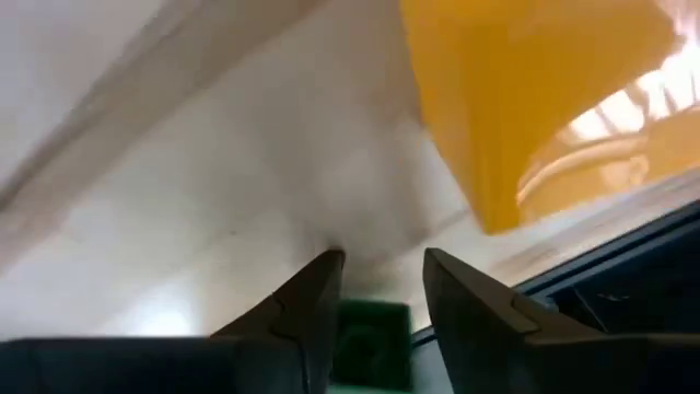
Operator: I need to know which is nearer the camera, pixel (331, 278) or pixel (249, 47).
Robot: Pixel (249, 47)
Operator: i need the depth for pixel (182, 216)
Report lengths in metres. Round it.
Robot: 0.08 m
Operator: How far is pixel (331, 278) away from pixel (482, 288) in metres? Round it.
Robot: 0.03 m
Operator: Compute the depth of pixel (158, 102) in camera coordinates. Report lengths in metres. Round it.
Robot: 0.06 m
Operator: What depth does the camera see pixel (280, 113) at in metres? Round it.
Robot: 0.07 m
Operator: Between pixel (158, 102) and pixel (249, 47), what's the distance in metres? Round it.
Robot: 0.02 m
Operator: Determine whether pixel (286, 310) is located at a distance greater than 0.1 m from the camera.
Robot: No
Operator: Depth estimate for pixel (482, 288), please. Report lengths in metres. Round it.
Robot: 0.07 m
